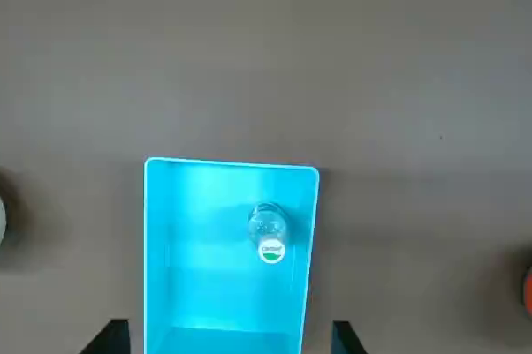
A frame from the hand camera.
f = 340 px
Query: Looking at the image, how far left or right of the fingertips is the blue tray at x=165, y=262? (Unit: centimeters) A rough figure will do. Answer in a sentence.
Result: To be in line with the blue tray, the fingertips should slide 14 cm to the left.
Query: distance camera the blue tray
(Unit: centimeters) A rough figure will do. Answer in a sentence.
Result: Looking through the camera, the blue tray is about 58 cm away.
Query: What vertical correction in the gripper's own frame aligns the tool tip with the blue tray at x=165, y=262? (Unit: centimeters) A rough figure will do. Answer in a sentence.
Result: The TCP, moving up or down in the gripper's frame to center on the blue tray at x=165, y=262, needs to go 8 cm down.
